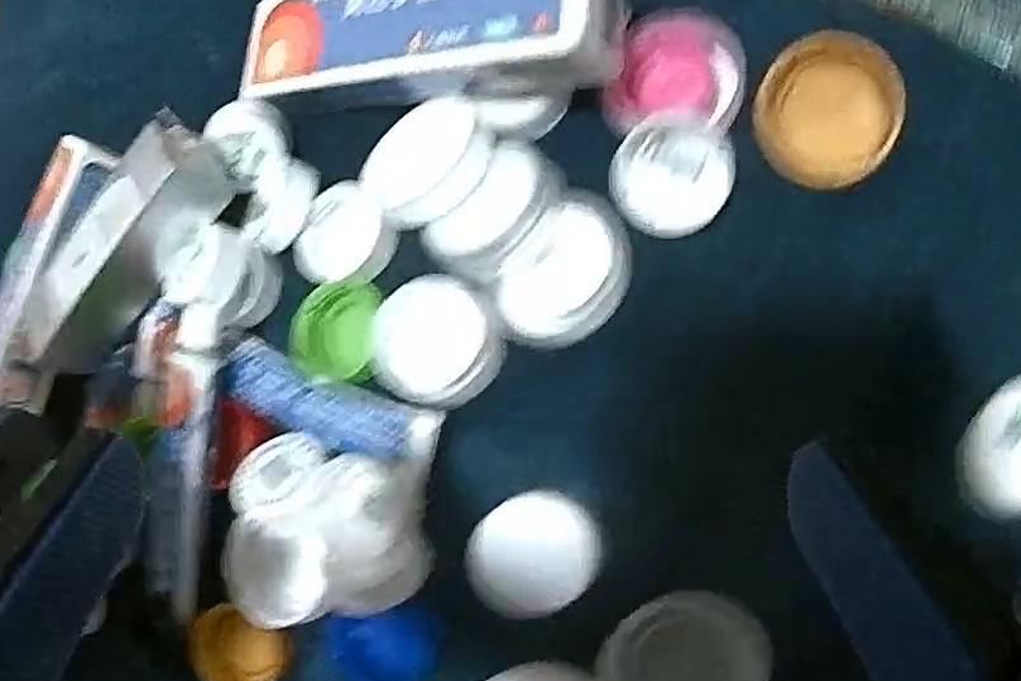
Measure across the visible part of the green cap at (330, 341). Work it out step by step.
Physical span ≈ 2.9 cm
Endpoints: (323, 378), (342, 281)
Span in pixels = √((342 - 323)² + (378 - 281)²) = 99 px
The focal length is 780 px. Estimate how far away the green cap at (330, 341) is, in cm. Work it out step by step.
Distance from the camera = focal length × physical span / span in pixels = 780 × 2.9 / 99 = 22.8 cm
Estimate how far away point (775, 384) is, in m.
0.180
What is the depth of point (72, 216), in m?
0.260
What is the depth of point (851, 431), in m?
0.170
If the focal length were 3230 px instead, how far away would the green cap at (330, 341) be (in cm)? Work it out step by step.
Distance from the camera = focal length × physical span / span in pixels = 3230 × 2.9 / 99 = 94.6 cm
